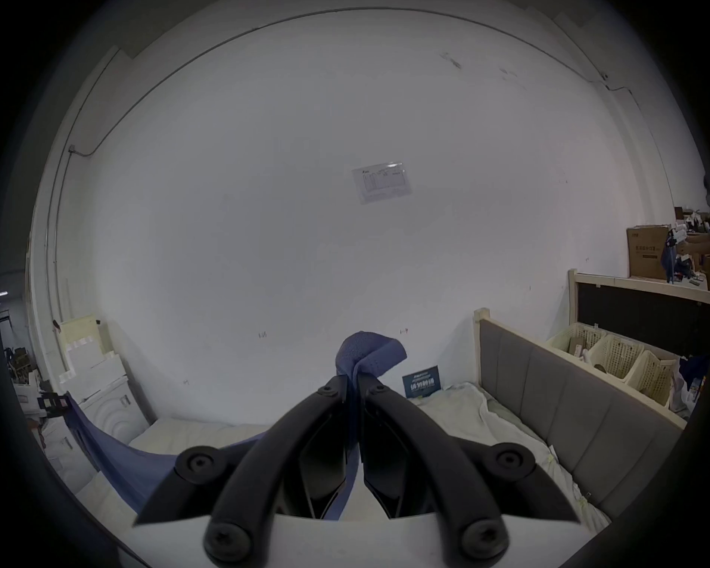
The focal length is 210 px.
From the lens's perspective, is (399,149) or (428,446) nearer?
(428,446)

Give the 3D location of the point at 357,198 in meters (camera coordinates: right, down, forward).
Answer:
(0.008, -0.350, 0.828)

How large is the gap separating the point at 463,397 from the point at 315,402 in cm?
92.1

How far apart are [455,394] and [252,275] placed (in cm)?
102.8

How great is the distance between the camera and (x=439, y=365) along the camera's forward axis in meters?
0.899

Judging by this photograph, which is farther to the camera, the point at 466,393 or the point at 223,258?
the point at 223,258

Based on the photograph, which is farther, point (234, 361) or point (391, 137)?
point (234, 361)

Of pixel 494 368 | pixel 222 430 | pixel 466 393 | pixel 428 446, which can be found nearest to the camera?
pixel 428 446

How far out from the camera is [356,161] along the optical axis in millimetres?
811

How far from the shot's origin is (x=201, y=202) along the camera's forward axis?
808 millimetres

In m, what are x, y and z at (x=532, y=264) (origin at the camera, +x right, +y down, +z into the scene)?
(0.937, -0.103, 0.866)

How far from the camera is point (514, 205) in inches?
32.95

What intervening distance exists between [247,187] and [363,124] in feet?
1.959

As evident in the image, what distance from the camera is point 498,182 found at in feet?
2.706

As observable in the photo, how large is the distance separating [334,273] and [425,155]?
67.2 centimetres

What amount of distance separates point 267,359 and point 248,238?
0.545 m

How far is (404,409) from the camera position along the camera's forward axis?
70mm

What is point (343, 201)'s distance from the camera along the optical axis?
2.719ft

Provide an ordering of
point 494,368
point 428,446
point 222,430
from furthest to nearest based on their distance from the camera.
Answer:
1. point 222,430
2. point 494,368
3. point 428,446

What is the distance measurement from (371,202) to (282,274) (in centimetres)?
47.6

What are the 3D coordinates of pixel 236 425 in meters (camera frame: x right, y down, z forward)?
(-0.659, 0.790, 0.891)

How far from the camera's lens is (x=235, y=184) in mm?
806

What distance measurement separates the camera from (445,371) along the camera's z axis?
90.1 centimetres
